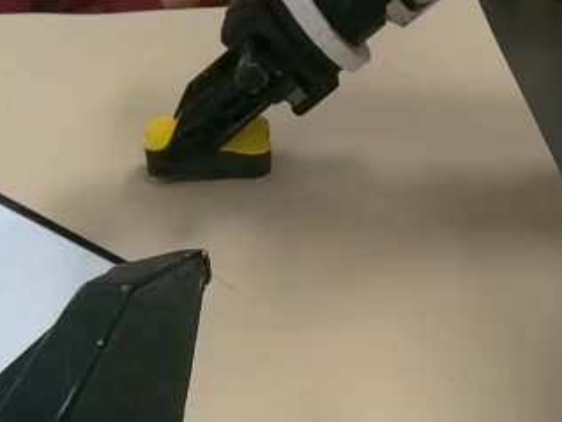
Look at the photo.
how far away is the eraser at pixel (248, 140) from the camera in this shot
around 39.9 cm
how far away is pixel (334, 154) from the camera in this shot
around 41.0 cm
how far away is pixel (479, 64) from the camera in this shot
around 49.3 cm
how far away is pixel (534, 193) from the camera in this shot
around 36.2 cm
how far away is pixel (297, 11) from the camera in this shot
around 32.9 cm
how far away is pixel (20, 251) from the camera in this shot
around 28.2 cm
